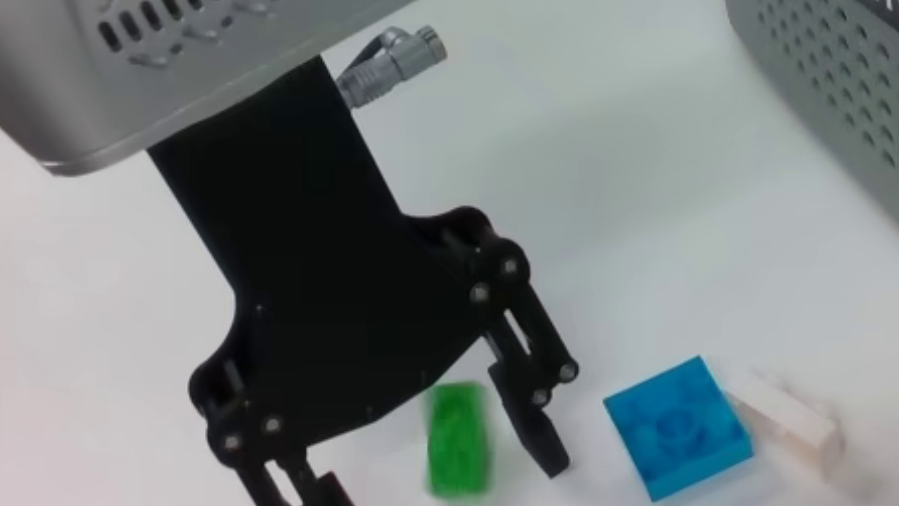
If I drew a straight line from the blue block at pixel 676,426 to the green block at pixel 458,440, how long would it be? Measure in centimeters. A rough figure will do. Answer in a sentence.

The green block at pixel 458,440 lies at a distance from the blue block at pixel 676,426 of about 6 centimeters.

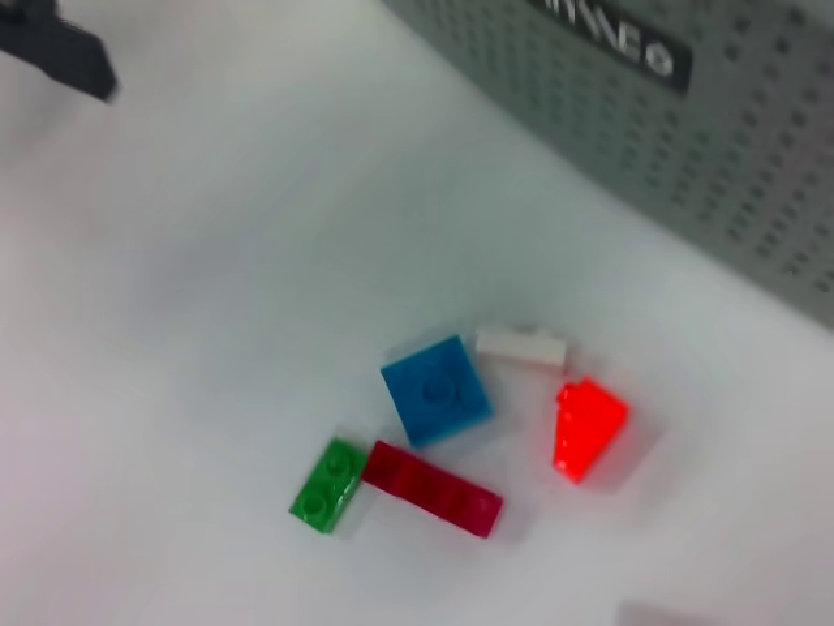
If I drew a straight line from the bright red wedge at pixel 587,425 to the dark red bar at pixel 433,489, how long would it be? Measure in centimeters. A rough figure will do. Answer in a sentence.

The dark red bar at pixel 433,489 lies at a distance from the bright red wedge at pixel 587,425 of about 6 centimeters.

